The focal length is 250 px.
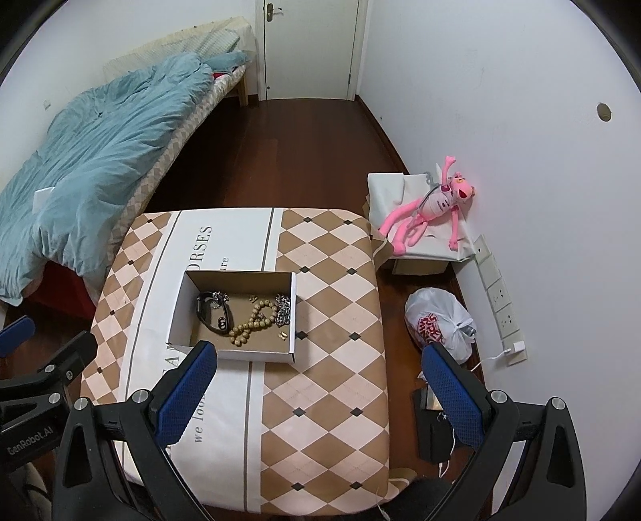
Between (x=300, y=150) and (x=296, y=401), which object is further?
(x=300, y=150)

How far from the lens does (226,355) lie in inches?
12.28

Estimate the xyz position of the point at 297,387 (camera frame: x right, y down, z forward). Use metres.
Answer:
(-0.032, 0.167, 0.332)

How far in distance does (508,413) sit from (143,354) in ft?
1.530

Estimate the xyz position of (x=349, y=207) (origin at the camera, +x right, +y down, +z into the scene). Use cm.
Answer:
(14.5, -31.7, 116.9)

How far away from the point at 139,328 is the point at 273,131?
1.645 m

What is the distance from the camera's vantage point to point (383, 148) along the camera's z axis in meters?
1.509

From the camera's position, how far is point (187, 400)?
0.246 ft

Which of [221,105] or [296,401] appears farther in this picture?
[221,105]

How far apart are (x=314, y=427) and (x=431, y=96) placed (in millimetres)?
1251

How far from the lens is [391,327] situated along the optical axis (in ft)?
2.765

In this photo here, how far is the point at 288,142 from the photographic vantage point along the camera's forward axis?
1.465 meters

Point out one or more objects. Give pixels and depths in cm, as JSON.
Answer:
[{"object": "pink plush toy", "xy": [428, 209], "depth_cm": 81.4}, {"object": "white plastic bag", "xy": [438, 320], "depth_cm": 68.1}]

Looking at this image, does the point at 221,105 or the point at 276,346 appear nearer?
the point at 276,346

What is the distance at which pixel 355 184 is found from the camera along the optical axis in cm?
127.1

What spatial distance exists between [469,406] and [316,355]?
0.311 m

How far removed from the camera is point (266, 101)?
6.325 feet

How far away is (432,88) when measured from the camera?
0.794 metres
